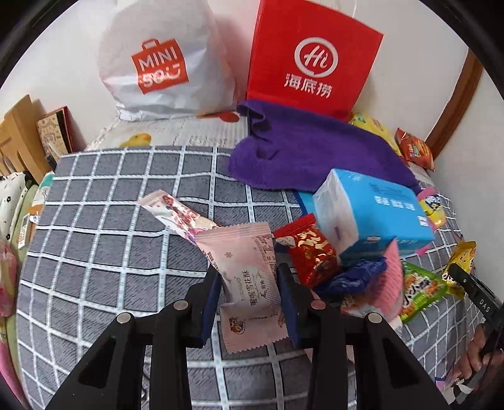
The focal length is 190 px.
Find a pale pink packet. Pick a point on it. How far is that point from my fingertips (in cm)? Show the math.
Where the fingertips would meet: at (247, 269), depth ≈ 13.1 cm
Pale pink packet: at (177, 217), depth ≈ 16.2 cm
Ahead = object depth − fingertip depth = 16.2 − 13.1 = 3.1 cm
Right of the fingertips ≈ -6.2 cm
Down from the fingertips ≈ -3.6 cm
Total distance = √(ahead² + right² + down²) = √(3.1² + (-6.2)² + (-3.6)²) = 7.8 cm
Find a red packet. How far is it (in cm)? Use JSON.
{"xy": [314, 256], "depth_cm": 15.9}
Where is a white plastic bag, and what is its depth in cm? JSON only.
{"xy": [163, 64], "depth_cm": 21.5}
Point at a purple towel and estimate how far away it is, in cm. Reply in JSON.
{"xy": [291, 150], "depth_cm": 28.4}
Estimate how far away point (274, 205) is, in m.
0.213
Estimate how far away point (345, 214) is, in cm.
16.4
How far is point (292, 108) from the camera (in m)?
0.327
